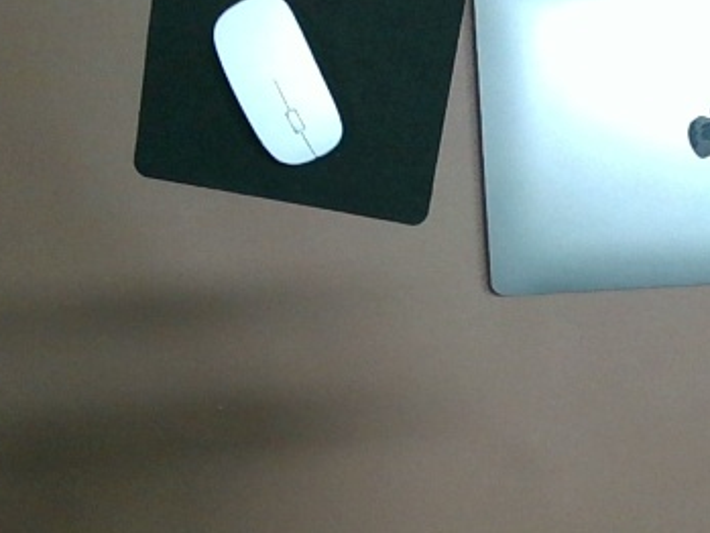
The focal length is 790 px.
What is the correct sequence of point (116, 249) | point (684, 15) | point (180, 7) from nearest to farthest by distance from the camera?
point (684, 15) → point (180, 7) → point (116, 249)

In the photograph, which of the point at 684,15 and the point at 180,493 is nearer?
the point at 684,15

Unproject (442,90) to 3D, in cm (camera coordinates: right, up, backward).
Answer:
(6.0, 11.9, -53.0)

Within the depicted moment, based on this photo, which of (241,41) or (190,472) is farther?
(190,472)

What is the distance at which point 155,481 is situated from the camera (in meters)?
0.609

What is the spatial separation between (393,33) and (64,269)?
286 mm

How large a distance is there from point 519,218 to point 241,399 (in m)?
0.240

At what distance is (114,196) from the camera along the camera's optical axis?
577 millimetres

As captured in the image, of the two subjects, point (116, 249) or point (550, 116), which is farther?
point (116, 249)

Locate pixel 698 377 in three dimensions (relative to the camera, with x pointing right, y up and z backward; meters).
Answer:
(0.245, -0.079, -0.535)

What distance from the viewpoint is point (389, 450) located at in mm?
578

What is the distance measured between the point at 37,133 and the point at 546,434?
415 mm

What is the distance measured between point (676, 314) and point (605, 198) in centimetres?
9.8

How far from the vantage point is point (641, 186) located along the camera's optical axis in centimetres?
51.5

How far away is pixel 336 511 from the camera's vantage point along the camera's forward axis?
59.2 cm

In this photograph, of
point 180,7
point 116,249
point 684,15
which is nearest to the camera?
point 684,15

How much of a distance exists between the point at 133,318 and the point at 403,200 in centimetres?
21.2

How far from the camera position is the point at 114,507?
0.617 metres

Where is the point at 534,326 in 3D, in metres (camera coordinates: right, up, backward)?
(0.127, -0.043, -0.547)

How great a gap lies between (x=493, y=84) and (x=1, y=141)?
0.343 meters

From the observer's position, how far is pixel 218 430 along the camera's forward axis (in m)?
0.595

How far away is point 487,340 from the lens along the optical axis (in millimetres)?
554

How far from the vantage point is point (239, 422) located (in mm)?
591
